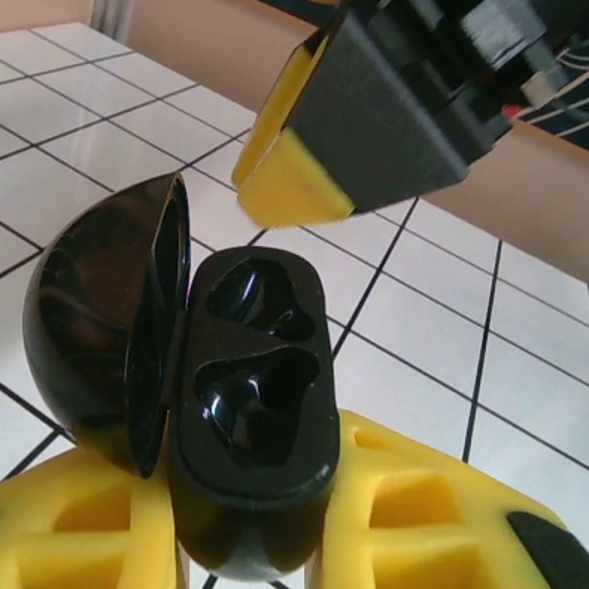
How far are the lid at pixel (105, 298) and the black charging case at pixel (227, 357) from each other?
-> 1.9 cm
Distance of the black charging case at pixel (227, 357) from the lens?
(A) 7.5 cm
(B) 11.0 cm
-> (A)
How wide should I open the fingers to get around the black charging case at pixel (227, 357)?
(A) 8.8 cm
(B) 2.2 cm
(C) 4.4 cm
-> (C)
